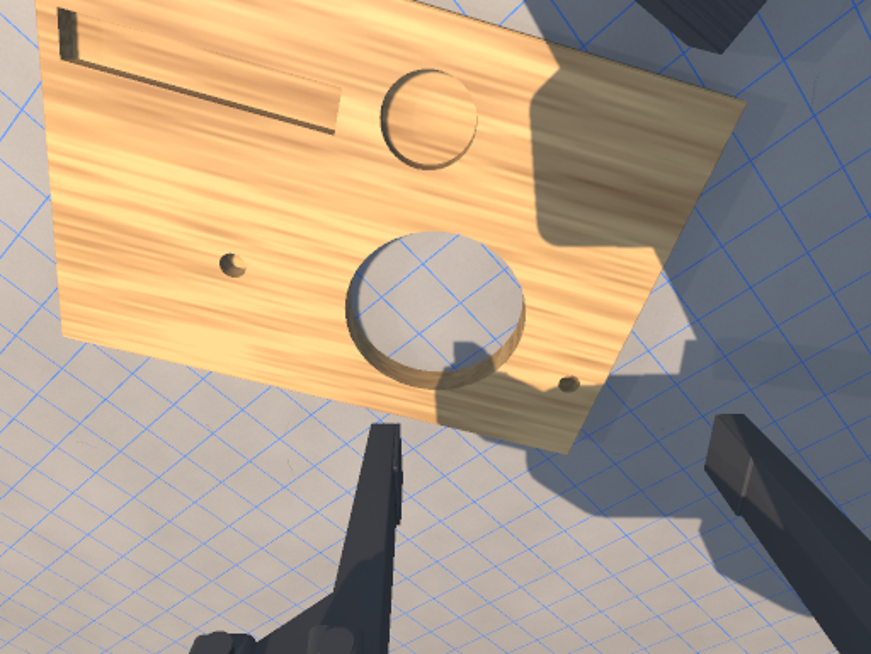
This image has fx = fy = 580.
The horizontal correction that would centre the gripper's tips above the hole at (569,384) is 0.027m.
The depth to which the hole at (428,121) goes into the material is 0.006m.
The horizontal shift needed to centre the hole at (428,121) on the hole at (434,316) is 0.056m.
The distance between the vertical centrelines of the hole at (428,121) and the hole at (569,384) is 0.091m.
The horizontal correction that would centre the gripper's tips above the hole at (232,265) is 0.089m.
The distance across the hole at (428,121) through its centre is 0.025m.
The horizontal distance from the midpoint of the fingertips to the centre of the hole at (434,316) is 0.029m.
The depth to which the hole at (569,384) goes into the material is 0.008m.
